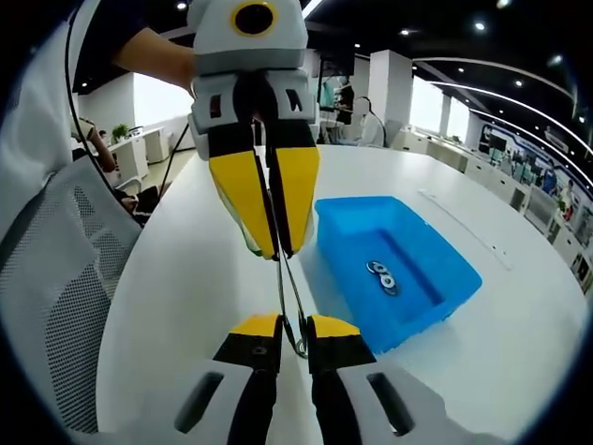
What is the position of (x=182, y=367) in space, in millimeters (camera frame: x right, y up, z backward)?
(-89, -112, -104)

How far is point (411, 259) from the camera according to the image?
0.703ft

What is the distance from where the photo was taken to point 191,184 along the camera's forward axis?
391 millimetres

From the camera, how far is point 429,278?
0.185 metres

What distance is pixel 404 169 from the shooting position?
0.575m

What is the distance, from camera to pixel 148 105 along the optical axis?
2868mm

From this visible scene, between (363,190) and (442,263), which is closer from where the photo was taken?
(442,263)

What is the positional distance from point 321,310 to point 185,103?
462.4 cm

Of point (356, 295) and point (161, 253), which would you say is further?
point (161, 253)

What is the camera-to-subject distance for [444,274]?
166 mm

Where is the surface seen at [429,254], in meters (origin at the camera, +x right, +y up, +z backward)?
(0.153, -0.036, -0.189)

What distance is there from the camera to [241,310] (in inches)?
6.26

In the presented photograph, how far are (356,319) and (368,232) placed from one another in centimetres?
13.8

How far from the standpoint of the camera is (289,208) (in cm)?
8.0

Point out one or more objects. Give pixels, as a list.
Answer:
- blue container [422,311]

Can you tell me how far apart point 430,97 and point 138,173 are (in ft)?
22.233

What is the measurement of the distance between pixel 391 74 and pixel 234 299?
4502 mm

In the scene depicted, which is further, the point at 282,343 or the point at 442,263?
the point at 442,263
